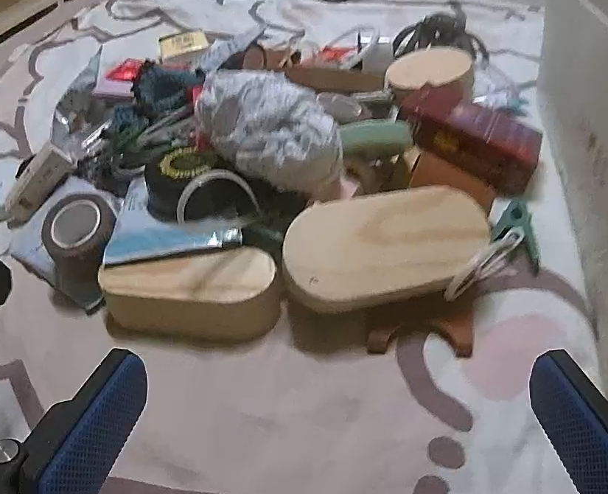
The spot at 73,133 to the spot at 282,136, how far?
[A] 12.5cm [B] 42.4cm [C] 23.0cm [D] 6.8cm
C
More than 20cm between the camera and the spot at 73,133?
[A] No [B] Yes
B
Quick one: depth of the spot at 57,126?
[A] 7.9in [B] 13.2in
B
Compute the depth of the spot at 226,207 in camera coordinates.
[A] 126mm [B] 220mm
B
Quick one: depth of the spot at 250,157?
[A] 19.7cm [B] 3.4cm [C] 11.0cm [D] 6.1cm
A
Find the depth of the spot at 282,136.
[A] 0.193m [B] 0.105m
A
